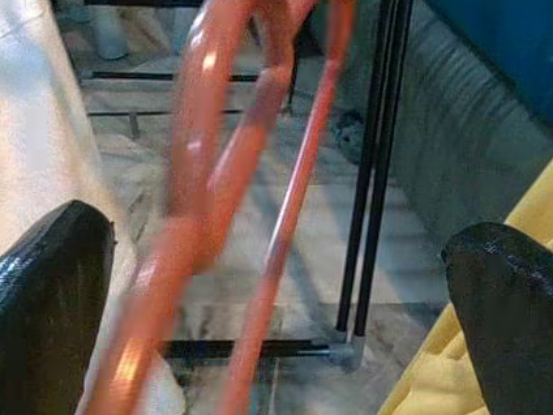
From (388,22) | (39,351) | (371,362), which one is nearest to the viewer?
(39,351)

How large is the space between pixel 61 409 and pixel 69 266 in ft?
0.067

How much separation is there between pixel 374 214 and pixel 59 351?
72.6 centimetres

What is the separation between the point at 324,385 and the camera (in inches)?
34.36

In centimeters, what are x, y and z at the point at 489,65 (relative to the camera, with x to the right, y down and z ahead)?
(30.5, -20.3, 79.2)

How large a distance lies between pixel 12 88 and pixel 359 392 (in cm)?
77.4

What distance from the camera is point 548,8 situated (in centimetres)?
64.3

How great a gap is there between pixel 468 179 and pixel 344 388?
0.391 m

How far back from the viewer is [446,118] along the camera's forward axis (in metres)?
0.877

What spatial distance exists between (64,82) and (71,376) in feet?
0.695

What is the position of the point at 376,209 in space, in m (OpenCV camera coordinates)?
(0.142, 0.003, 0.774)

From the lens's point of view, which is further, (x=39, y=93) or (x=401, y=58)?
(x=401, y=58)

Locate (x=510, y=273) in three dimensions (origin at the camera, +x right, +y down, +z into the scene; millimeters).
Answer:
(36, 10, 84)

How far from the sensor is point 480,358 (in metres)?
0.095

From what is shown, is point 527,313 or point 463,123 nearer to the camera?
point 527,313

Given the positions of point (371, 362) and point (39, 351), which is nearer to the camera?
point (39, 351)

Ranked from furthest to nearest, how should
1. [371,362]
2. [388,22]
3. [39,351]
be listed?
1. [371,362]
2. [388,22]
3. [39,351]

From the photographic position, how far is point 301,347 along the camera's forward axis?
2.818ft

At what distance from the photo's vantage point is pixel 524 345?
8.1 cm

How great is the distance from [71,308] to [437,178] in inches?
37.01

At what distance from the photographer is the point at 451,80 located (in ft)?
2.799

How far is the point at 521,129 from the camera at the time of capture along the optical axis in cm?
72.8

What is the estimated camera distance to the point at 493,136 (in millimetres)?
780
